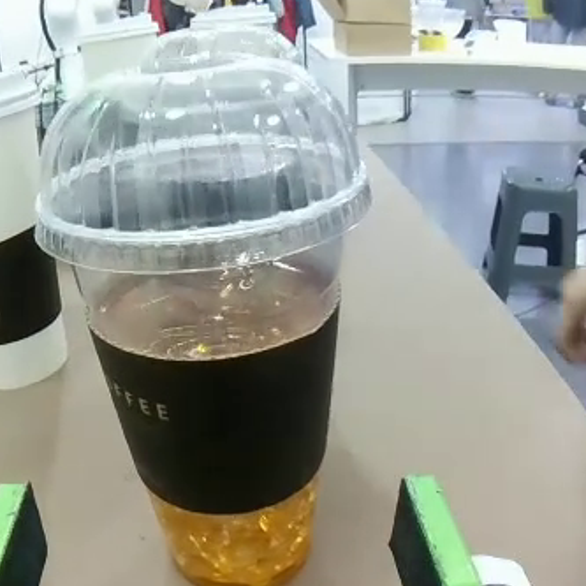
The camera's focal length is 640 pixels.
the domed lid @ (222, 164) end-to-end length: 8.2 centimetres.
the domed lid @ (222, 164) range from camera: 14.2 centimetres.
